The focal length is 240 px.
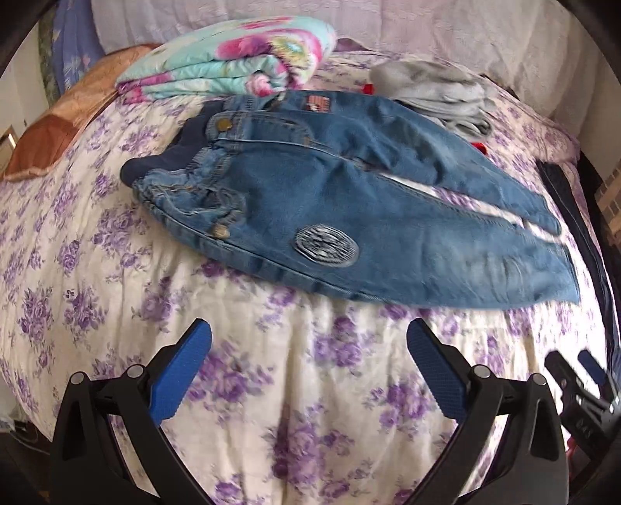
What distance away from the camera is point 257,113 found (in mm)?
227

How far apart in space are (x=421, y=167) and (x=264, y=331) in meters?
0.262

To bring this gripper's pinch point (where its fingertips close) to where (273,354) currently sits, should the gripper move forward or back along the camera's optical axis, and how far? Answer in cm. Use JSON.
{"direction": "forward", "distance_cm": 2.1}

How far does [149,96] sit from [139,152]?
0.230 meters

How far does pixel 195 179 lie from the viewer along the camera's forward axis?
0.685 feet

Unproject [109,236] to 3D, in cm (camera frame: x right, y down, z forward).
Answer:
(-20.7, -1.9, 18.4)

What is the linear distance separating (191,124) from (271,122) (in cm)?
10.2

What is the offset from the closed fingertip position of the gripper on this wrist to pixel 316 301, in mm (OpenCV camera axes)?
(7, 2, 56)

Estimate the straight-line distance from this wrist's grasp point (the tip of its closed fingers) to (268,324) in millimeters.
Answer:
44

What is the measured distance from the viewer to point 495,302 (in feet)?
0.602

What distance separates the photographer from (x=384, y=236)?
21.3cm

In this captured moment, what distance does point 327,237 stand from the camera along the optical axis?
0.658 ft

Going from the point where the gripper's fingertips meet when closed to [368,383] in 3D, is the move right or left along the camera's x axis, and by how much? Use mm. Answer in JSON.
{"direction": "right", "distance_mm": 45}

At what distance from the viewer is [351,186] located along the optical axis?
23.8cm

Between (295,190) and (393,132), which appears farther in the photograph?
(393,132)

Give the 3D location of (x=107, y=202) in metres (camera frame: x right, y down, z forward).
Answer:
(-0.239, -0.063, 0.204)

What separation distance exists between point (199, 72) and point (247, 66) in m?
0.097

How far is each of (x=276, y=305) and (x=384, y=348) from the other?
91 millimetres

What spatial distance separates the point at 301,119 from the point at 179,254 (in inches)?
7.28

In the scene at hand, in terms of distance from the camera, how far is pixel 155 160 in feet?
0.594

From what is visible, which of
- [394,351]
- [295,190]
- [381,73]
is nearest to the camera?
[394,351]

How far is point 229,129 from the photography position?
0.733 ft

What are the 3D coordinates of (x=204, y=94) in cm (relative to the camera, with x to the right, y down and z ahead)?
(-19.2, -29.7, 33.9)

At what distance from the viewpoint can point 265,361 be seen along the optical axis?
0.147m

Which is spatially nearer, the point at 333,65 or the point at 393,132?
the point at 393,132

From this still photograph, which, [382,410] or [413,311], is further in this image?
[413,311]

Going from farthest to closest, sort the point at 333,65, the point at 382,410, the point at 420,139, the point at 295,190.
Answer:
the point at 333,65 > the point at 420,139 > the point at 295,190 > the point at 382,410
